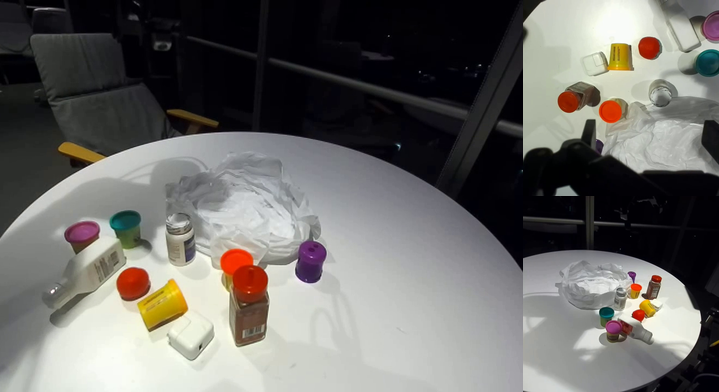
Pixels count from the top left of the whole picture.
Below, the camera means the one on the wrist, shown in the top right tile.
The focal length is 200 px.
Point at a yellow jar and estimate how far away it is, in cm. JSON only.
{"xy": [619, 56], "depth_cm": 41.7}
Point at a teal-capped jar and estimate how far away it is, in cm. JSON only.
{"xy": [710, 63], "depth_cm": 37.6}
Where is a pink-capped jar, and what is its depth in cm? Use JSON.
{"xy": [718, 24], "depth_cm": 35.8}
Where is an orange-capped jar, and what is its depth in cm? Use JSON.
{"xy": [610, 111], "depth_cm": 44.3}
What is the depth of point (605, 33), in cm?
45.2
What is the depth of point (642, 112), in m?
0.418
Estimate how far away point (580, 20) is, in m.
0.457
